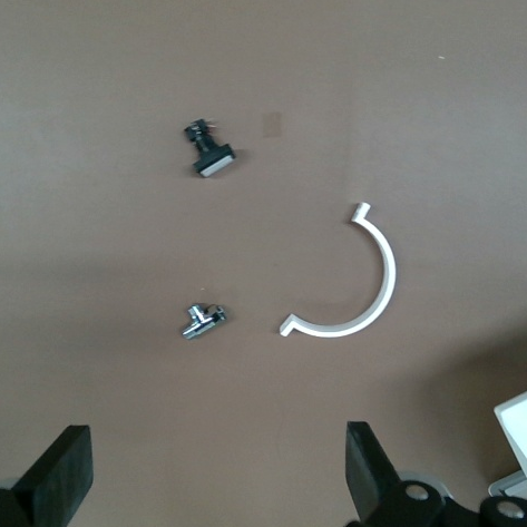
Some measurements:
Forward distance along the gripper's axis, fingertips to the white curved strip seen at (x=293, y=323), in m? Return JSON.
=> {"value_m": 0.383}
Does reaching the white curved strip seen at (x=293, y=323) mean moving the hand left or right? Return JSON.
=> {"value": "right"}
